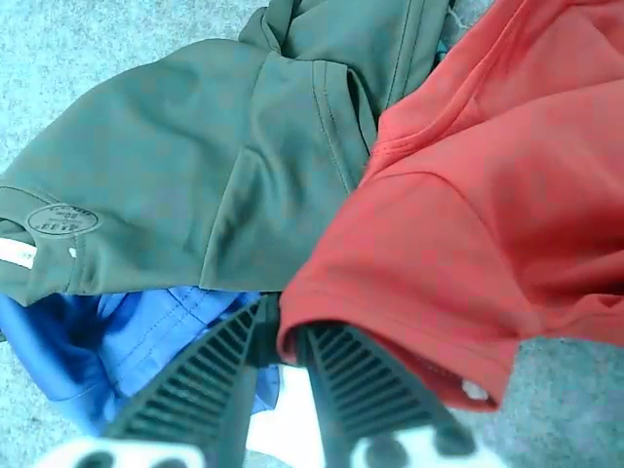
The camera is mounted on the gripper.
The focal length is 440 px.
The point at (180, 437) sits 8 cm from the camera.
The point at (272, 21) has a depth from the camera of 25 cm.
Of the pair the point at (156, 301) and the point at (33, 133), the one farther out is the point at (33, 133).
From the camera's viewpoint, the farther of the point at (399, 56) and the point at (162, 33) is the point at (162, 33).
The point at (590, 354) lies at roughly 25 cm from the camera.
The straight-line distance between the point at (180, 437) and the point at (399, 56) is 21 cm.
